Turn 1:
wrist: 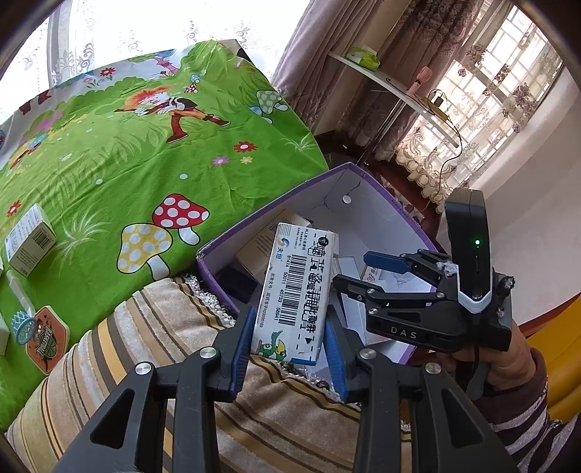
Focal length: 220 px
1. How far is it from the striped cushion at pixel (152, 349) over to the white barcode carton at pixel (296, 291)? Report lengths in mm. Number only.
96
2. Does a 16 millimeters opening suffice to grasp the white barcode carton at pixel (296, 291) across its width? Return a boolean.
False
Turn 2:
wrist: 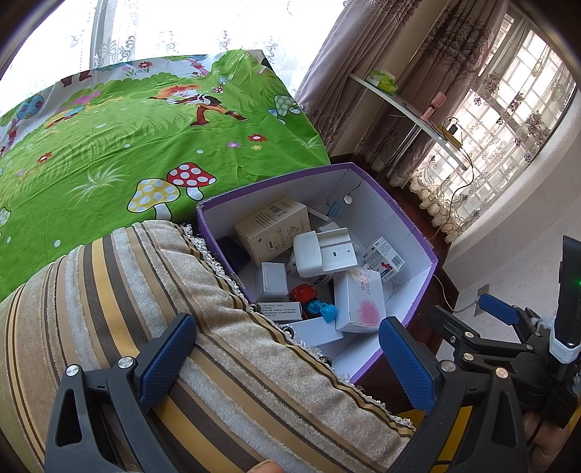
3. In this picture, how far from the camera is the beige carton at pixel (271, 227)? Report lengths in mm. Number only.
289
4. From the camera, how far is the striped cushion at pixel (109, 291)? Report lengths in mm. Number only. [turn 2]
93
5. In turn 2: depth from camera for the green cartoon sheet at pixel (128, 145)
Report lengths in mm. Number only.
246
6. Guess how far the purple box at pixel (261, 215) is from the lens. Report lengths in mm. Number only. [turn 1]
253
